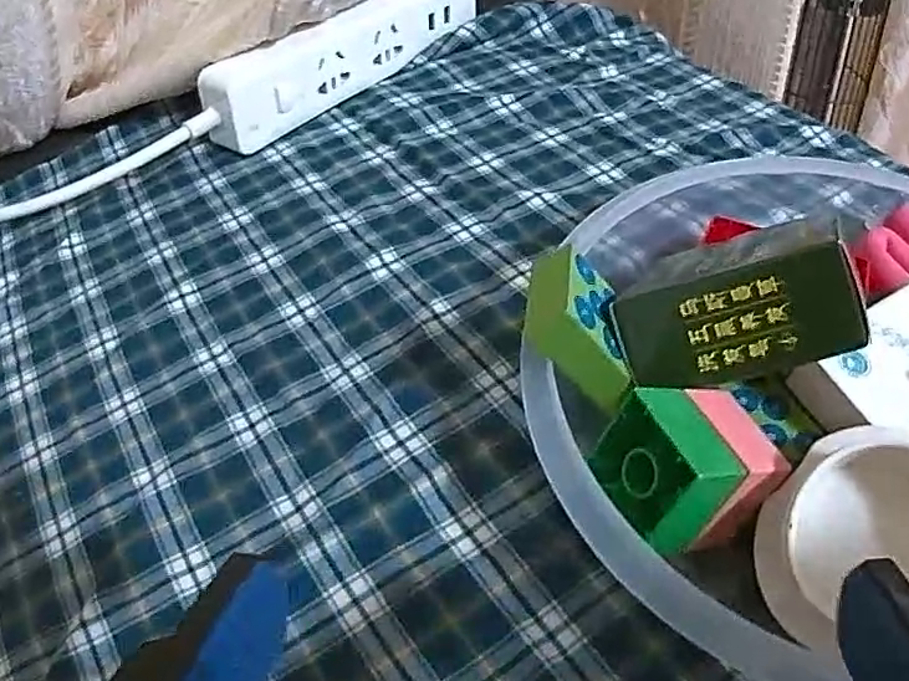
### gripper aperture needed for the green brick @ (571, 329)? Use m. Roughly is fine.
0.04m.

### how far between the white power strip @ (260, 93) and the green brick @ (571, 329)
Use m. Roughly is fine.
0.24m.

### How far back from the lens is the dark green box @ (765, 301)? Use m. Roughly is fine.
0.19m.

